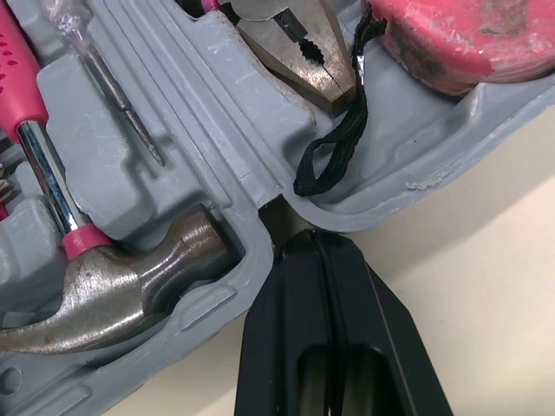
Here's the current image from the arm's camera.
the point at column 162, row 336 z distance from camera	9 cm.
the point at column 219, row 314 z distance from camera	9 cm.
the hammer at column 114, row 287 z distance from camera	9 cm.
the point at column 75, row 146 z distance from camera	11 cm.
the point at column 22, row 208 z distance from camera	10 cm.
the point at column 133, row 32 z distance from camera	11 cm.
